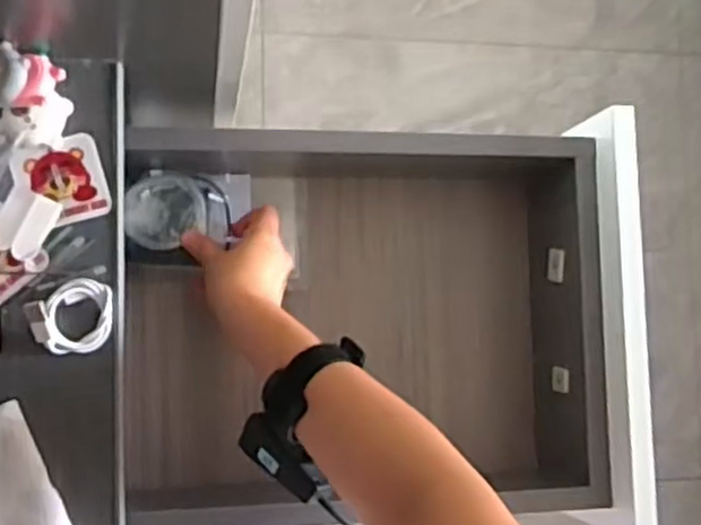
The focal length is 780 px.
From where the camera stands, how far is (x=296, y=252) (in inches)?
25.89

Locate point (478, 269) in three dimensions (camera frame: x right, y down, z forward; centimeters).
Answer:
(11.2, 0.6, 68.9)

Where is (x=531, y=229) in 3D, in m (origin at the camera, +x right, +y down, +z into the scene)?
(0.158, -0.029, 0.692)

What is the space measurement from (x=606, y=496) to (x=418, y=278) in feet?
0.743

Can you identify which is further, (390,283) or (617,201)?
(390,283)

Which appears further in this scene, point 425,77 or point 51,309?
point 425,77

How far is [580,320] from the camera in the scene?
61.1 centimetres

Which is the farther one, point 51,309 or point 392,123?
point 392,123

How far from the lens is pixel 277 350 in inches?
19.40

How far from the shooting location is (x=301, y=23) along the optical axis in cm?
124.9

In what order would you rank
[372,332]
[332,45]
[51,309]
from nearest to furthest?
[51,309] < [372,332] < [332,45]

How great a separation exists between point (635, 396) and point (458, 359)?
15.5 centimetres

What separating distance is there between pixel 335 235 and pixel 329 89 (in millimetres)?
639

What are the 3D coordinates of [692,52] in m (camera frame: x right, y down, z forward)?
(0.563, -0.346, 1.319)

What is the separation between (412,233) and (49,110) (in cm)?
31.2

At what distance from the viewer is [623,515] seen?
22.40 inches

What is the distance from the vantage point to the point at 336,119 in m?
1.263

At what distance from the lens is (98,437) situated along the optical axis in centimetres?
48.8

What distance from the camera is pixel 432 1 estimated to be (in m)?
1.296

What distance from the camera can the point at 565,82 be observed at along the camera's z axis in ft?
4.204

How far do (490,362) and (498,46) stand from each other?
2.507 feet

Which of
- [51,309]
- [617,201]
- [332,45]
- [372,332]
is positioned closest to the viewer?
[51,309]

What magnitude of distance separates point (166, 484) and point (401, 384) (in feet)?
0.683
